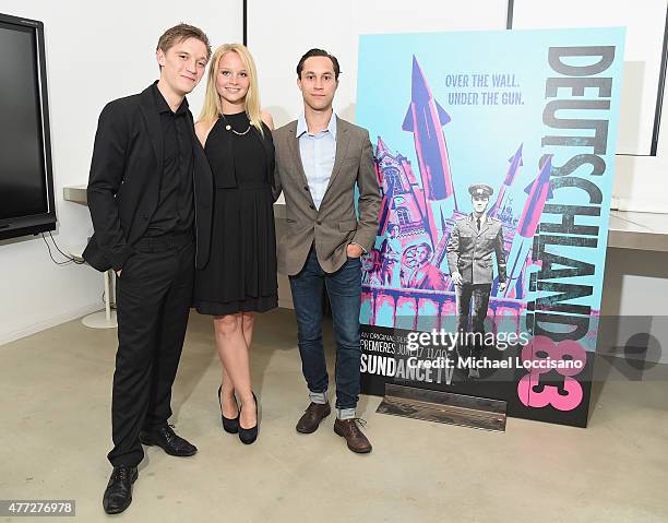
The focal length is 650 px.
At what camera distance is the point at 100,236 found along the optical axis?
7.23ft

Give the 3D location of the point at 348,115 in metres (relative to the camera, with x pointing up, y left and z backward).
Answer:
(0.97, -0.10, -4.32)

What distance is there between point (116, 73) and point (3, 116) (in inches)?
42.1

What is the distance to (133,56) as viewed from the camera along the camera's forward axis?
4.62 meters

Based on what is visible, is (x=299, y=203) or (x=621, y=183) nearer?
(x=299, y=203)

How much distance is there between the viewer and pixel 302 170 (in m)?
2.64

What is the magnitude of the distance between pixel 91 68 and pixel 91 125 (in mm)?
370

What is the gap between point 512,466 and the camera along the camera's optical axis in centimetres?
261

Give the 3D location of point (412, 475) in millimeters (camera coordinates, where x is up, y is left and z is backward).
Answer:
(-827, -302, -2520)

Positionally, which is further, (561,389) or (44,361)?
(44,361)

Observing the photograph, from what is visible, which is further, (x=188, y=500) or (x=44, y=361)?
(x=44, y=361)

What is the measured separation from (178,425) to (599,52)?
242 centimetres

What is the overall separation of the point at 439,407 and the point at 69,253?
2.70 metres

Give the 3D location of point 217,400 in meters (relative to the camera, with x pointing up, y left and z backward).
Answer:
(-0.68, 0.57, -3.19)

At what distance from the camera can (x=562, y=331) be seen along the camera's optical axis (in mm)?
2949

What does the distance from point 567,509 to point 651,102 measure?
2.37m

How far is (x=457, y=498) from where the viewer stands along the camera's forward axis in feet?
7.79

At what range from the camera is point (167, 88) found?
7.57 ft

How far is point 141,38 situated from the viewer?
4648mm

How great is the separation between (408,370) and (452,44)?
5.05ft

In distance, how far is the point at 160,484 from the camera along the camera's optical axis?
242 cm

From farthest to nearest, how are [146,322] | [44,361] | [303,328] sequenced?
[44,361], [303,328], [146,322]

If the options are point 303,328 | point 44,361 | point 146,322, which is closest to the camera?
point 146,322
